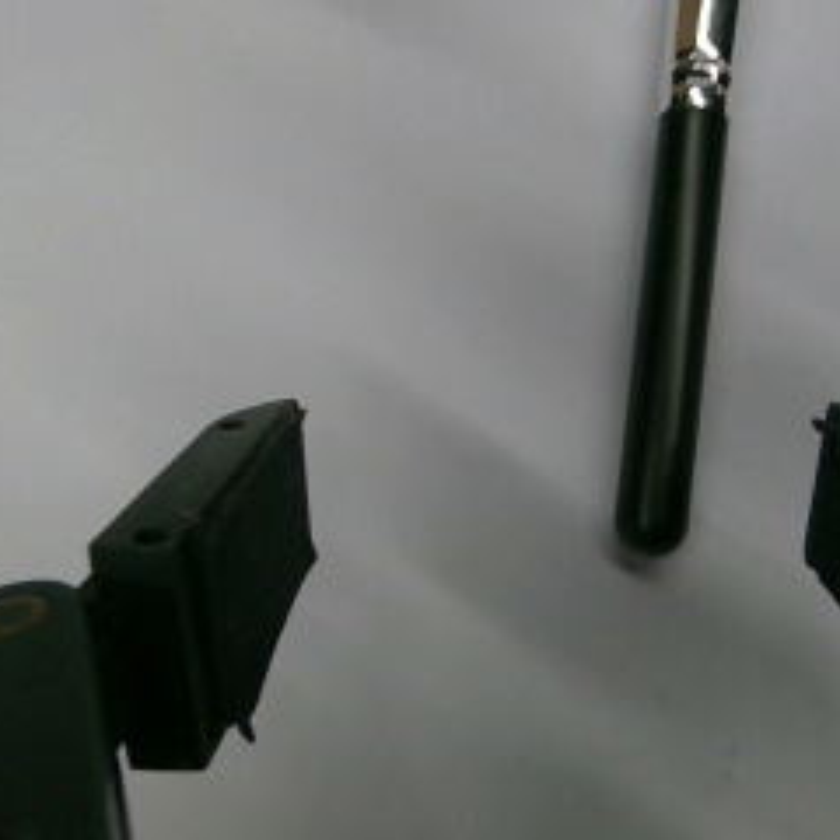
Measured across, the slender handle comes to 11 mm.
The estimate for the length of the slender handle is 75 mm.
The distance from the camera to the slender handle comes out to 122 mm.
